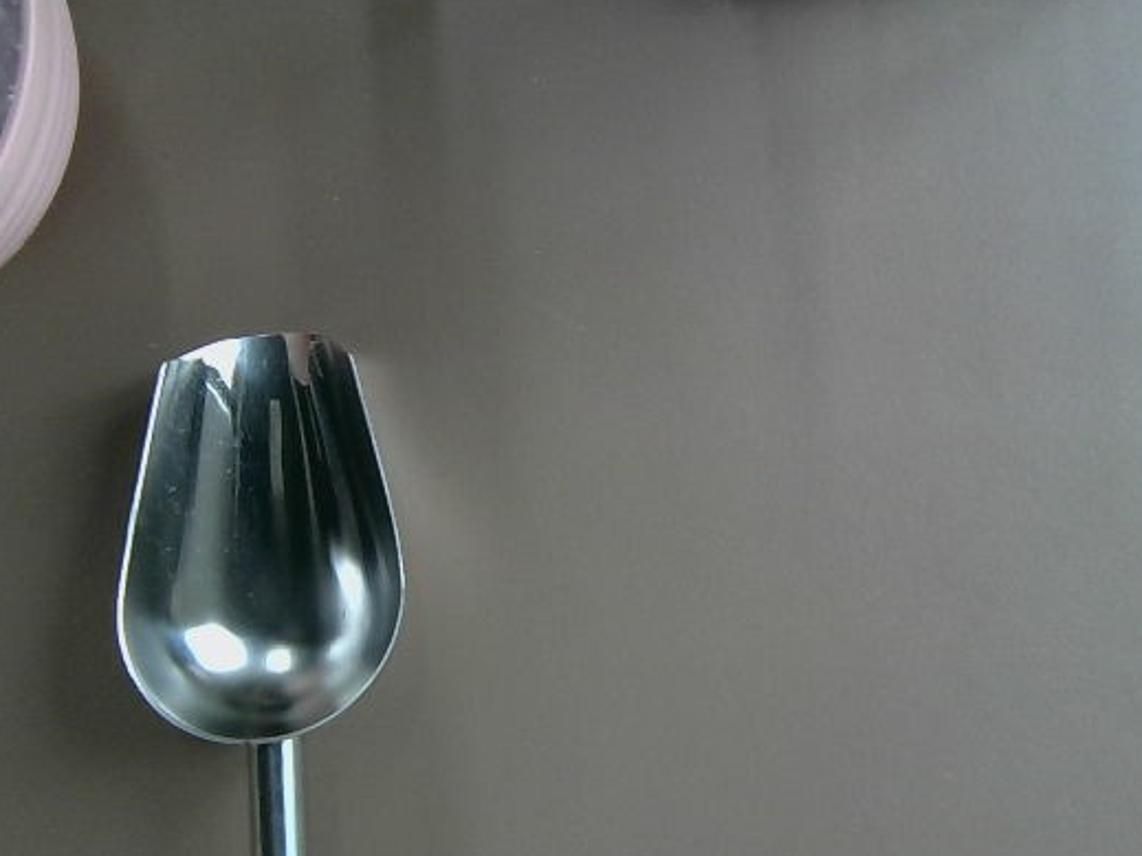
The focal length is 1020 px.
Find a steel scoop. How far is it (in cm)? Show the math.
Location: (262, 557)
Edges: (115, 629), (381, 667)
Size in the image = √((381 - 115)² + (667 - 629)²) = 269 px
Actual size ≈ 9.0 cm
Depth = focal length · actual size / size in the image = 1020 · 9.0 / 269 = 34.1 cm
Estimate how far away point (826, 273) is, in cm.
39.5
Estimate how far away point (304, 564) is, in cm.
36.6
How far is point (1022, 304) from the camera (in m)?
0.40
